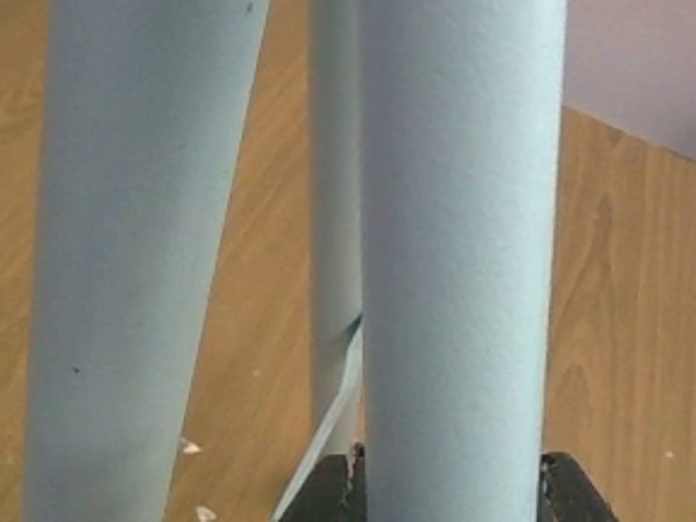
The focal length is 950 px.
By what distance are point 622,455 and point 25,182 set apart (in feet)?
0.91

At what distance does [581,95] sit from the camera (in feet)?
2.11

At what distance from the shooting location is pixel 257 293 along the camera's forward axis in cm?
40.6

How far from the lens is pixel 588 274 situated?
471mm

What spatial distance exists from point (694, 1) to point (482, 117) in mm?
585

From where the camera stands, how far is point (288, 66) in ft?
1.74

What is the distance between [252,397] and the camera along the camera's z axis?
1.209 ft

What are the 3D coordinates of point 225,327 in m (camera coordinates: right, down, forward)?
(-0.048, 0.026, 0.389)

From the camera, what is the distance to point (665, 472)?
0.39 meters

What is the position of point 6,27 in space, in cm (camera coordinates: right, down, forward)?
(-17.2, -11.9, 48.9)

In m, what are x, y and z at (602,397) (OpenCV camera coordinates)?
(0.112, 0.060, 0.414)

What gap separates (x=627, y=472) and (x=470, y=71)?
0.36 metres

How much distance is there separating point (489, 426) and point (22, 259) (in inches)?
13.81

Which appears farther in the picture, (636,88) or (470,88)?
(636,88)

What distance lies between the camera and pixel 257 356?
38.3 cm

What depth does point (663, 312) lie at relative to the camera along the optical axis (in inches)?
18.31

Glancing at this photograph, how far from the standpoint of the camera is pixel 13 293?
37.5 centimetres

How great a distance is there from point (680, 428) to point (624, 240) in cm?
12.1

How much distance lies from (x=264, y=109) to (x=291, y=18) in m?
0.10

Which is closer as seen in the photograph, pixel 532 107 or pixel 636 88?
pixel 532 107
